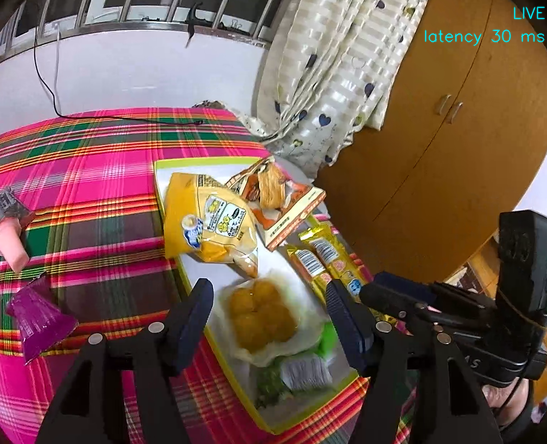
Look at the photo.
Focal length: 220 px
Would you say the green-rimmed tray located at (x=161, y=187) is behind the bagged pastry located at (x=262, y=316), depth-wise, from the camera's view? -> yes
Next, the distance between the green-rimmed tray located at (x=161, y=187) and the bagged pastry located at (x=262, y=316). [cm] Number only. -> 15.8
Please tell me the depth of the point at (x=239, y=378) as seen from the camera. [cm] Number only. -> 13.3
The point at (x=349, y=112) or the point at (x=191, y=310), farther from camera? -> point at (x=349, y=112)
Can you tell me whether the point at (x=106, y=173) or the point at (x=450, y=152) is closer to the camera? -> point at (x=106, y=173)
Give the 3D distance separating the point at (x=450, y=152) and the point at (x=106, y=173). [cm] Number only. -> 94.4
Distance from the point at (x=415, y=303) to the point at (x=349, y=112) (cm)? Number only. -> 80.9
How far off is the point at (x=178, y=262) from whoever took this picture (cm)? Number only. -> 15.9
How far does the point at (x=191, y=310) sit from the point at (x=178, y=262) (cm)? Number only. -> 8.5
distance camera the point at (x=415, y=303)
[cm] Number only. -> 12.3
